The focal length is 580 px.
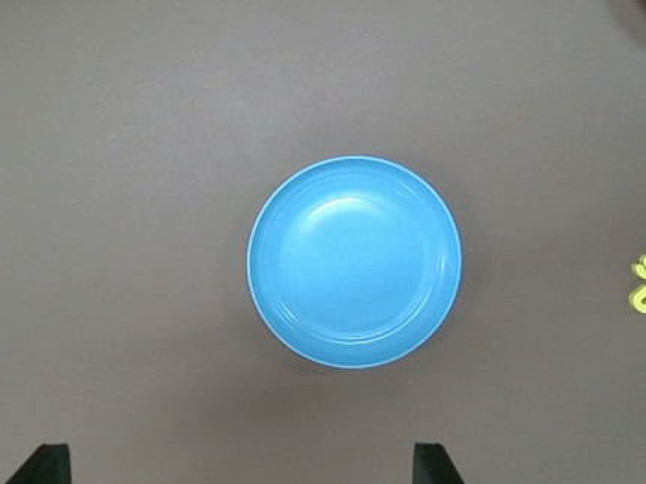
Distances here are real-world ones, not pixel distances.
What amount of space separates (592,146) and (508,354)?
214 millimetres

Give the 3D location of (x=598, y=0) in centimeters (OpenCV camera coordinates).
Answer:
(25.4, -22.3, 55.1)

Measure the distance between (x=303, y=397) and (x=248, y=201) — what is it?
0.656 feet

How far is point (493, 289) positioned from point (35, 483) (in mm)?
503

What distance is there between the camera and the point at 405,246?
0.556 meters

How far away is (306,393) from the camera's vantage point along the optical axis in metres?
0.572

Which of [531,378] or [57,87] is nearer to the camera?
[57,87]

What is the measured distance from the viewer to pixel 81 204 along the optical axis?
0.541 metres

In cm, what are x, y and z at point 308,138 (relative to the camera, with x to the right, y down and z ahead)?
(-1.5, -9.7, 54.8)

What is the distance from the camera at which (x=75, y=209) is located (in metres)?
0.541

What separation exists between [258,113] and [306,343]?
22.2cm

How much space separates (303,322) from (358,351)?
0.059 m

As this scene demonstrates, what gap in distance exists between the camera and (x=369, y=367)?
575 millimetres

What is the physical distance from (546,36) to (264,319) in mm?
375

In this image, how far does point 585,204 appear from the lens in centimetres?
57.1

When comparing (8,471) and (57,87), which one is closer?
(57,87)

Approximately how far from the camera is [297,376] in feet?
1.871

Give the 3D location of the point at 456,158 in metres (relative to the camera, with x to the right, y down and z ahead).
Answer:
(0.125, -0.079, 0.559)

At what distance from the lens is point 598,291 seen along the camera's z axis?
22.83 inches

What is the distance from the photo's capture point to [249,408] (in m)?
0.570

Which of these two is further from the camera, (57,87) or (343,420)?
(343,420)
